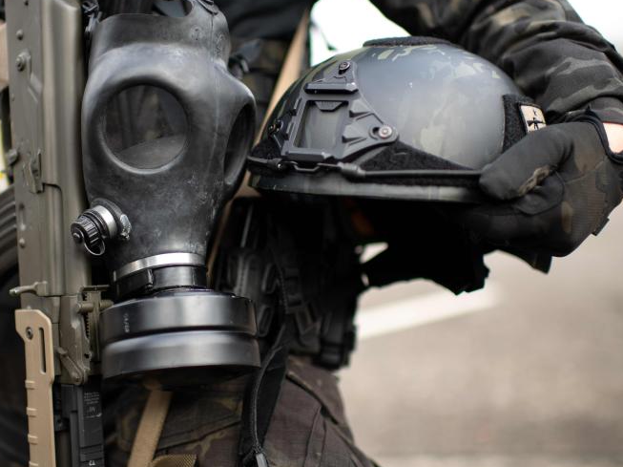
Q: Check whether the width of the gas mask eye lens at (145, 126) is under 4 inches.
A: Yes.
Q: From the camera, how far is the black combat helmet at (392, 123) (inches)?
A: Approximately 34.8 inches.
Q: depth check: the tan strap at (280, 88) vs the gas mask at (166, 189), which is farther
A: The tan strap is the more distant one.
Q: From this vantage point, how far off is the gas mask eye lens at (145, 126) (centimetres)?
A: Approximately 92.8 centimetres.
